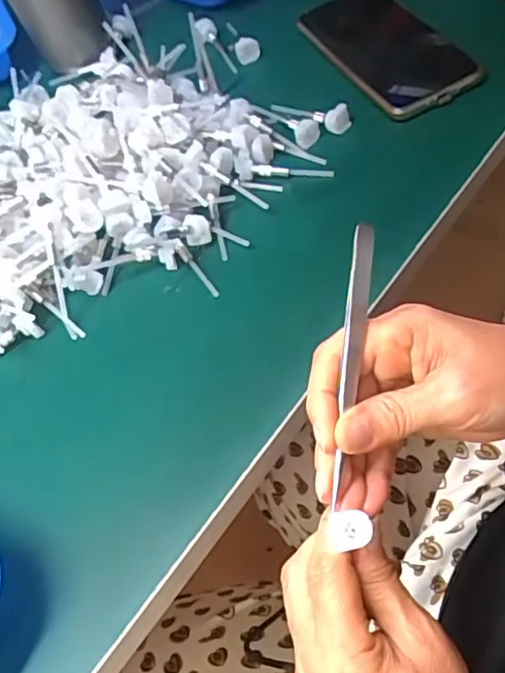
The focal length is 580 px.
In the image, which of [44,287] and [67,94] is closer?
[44,287]

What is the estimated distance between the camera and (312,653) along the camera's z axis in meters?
0.232

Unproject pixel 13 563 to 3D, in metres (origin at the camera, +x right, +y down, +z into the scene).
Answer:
(-0.119, 0.116, 0.304)

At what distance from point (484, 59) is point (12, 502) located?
0.422 metres

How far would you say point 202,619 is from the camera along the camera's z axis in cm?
51.5

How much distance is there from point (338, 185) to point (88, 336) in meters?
0.189

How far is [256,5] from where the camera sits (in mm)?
543

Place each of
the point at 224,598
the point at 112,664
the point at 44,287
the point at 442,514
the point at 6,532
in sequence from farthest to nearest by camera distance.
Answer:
the point at 224,598, the point at 442,514, the point at 44,287, the point at 6,532, the point at 112,664

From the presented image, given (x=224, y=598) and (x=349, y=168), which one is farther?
(x=224, y=598)

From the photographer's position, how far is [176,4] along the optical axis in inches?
23.11

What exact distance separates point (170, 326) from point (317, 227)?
0.114m

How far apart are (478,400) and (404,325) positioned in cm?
4.7

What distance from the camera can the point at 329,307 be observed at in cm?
34.7

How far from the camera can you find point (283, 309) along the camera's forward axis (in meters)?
0.356

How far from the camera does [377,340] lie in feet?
0.849

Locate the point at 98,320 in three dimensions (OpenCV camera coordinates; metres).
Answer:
(-0.094, -0.008, 0.388)

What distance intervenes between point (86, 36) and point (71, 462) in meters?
0.389

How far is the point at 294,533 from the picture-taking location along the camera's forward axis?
58.6cm

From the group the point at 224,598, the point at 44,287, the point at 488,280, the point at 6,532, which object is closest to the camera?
the point at 6,532

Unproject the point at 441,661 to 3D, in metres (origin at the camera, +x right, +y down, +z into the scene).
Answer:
(0.080, 0.139, 0.226)

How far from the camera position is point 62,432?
35.0cm

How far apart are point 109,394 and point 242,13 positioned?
1.204 ft

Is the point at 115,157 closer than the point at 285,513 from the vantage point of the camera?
Yes
